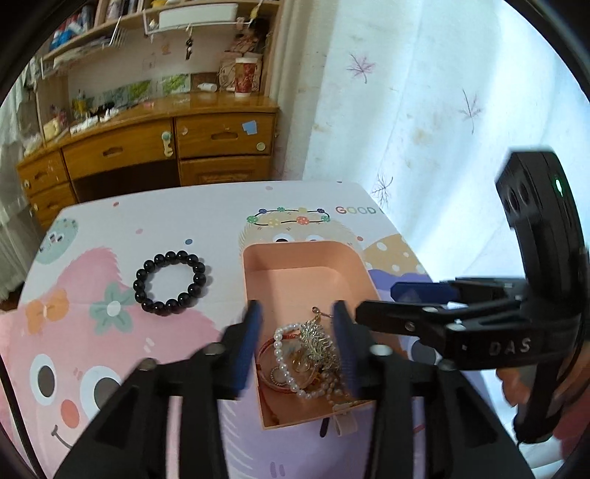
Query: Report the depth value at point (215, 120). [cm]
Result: 61.1 cm.
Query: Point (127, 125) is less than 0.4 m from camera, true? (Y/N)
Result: N.
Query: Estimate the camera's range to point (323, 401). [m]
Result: 0.173 m.
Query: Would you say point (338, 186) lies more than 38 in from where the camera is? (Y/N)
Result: N.
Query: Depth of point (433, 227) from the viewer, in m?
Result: 0.295 m.
